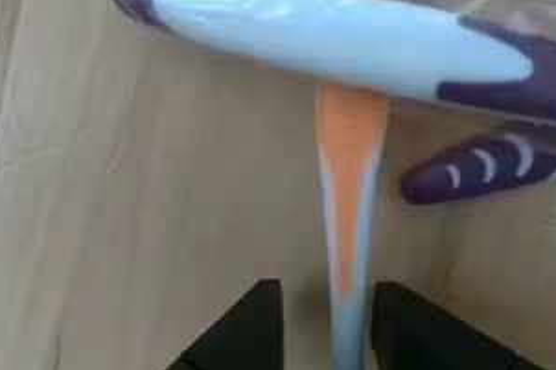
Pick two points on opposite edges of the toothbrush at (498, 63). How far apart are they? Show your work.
Real size ≈ 1.1 cm
Opposite edges: (488, 110), (506, 29)
Apparent size = sqrt((506 - 488)^2 + (110 - 29)^2) = 83 px
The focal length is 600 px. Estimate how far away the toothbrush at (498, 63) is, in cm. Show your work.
Depth = focal length * real size / apparent size = 600 * 1.1 / 83 = 8.0 cm
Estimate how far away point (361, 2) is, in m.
0.087
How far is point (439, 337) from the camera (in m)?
0.080
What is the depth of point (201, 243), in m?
0.116
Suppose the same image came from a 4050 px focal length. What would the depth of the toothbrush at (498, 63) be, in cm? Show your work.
Depth = focal length * real size / apparent size = 4050 * 1.1 / 83 = 53.7 cm
